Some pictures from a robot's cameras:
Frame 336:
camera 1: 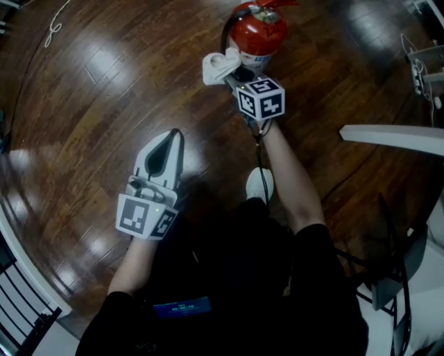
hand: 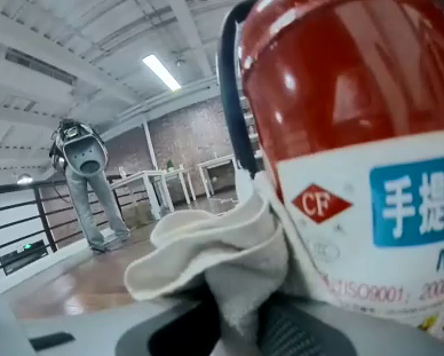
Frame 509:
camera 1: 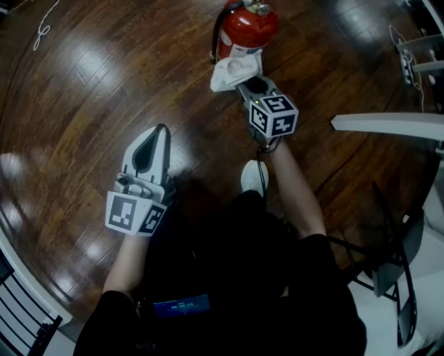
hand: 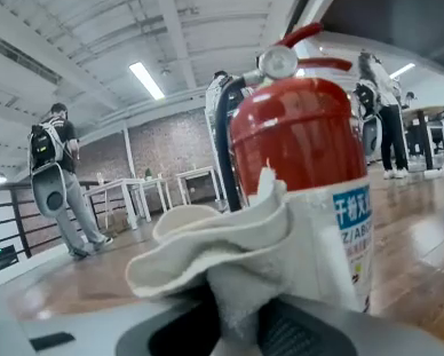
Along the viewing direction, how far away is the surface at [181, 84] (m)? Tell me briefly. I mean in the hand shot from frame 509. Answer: The camera is 4.08m from the surface at [181, 84].
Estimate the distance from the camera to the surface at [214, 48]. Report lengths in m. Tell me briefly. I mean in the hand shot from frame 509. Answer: The surface at [214, 48] sits about 3.10m away.
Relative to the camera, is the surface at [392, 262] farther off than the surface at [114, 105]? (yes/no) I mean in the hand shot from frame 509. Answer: no
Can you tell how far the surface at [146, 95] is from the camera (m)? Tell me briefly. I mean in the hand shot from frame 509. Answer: Somewhere near 4.12m.
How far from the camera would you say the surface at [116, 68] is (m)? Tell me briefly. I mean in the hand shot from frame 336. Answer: It's roughly 2.91m from the lens.
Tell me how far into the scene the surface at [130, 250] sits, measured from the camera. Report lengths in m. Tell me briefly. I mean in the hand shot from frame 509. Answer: Approximately 1.26m.
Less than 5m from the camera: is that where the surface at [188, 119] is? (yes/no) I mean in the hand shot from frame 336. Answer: yes
